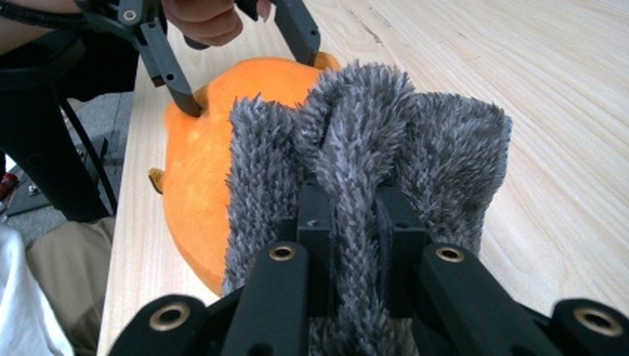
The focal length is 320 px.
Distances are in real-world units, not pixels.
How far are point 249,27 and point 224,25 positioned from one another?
0.204m

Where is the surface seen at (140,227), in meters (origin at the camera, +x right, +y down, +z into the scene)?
(-0.121, 0.035, 0.224)

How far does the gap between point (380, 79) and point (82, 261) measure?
0.335 meters

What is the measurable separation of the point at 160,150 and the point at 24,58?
178 millimetres

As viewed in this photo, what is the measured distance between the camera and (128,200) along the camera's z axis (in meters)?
0.241

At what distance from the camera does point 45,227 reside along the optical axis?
3.672 ft

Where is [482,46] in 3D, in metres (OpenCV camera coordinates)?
(0.168, -0.131, 0.319)

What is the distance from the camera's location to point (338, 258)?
80mm

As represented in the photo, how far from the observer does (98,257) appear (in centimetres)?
30.5

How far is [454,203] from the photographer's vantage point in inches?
3.69

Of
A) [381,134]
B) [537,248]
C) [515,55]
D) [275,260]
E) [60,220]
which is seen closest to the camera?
[275,260]

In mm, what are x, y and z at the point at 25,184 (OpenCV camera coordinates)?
(-1125, 26, 1248)

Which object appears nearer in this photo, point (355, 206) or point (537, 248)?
point (355, 206)

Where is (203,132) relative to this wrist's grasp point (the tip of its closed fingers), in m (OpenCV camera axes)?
(-0.060, -0.027, 0.036)

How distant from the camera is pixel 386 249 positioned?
0.076 metres

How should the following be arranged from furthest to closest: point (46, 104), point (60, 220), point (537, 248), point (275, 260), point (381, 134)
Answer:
point (60, 220) → point (46, 104) → point (537, 248) → point (381, 134) → point (275, 260)

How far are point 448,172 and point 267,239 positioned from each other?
0.176ft

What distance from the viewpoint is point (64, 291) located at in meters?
0.282

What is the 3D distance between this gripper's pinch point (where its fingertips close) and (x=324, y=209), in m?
0.035

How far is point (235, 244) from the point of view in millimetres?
89

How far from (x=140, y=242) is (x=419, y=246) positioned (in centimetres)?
20.3

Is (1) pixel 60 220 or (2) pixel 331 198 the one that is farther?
(1) pixel 60 220

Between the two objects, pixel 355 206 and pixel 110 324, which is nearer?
pixel 355 206

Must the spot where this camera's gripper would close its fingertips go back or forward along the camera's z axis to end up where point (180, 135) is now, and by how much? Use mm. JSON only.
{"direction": "forward", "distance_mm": 42}

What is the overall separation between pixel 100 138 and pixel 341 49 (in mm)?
1440

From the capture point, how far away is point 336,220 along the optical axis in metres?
0.082

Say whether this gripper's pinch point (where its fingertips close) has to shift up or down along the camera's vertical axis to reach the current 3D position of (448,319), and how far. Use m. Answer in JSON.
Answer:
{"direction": "down", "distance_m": 0.018}
